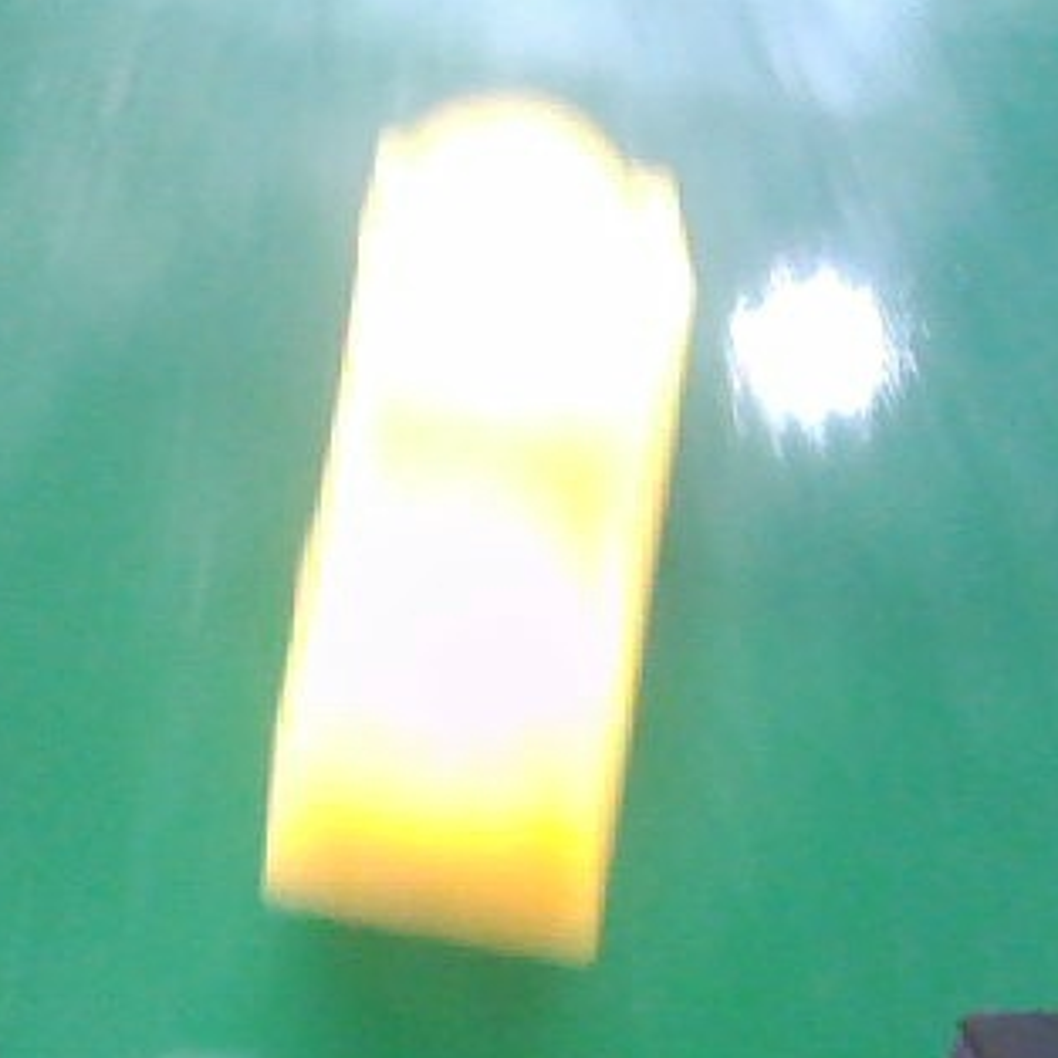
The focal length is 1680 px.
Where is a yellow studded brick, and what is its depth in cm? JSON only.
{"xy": [478, 549], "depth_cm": 17.2}
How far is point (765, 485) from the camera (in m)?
0.202
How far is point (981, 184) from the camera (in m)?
0.206
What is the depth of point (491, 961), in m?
0.197
